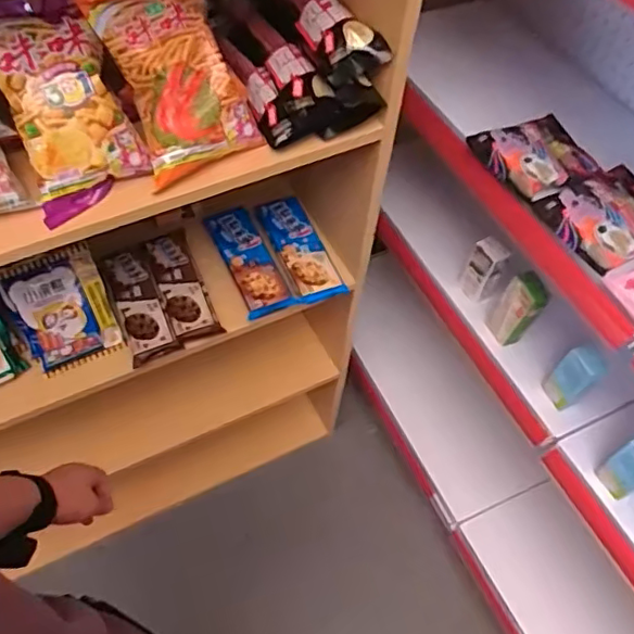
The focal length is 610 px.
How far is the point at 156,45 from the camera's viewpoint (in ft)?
2.016

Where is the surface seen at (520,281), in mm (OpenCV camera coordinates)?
(318, -55, 983)

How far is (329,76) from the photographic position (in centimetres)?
66.2

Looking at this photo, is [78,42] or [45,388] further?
[45,388]

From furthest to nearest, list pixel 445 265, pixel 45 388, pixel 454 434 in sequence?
pixel 454 434
pixel 445 265
pixel 45 388

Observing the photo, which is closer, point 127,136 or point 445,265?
point 127,136

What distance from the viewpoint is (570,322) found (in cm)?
100.1

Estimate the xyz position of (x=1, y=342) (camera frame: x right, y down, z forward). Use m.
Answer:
(-0.460, 0.037, 0.871)

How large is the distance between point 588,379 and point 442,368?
2.155 ft

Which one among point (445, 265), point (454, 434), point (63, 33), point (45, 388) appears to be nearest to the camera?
point (63, 33)

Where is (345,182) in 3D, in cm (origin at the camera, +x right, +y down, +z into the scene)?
(3.9, -18.5, 84.8)

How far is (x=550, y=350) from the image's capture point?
1037mm

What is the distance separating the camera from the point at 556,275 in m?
0.980

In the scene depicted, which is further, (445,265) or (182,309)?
(445,265)

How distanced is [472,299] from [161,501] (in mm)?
802

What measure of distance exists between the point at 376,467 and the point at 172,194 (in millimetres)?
1091

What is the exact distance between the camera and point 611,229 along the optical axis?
0.788 metres

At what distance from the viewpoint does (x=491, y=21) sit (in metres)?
1.194

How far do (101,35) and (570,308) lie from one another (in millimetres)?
780

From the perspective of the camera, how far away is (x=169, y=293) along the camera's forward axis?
937 mm

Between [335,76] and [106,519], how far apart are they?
106.5cm

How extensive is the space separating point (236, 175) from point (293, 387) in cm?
59.0

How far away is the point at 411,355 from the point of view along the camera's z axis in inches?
62.90
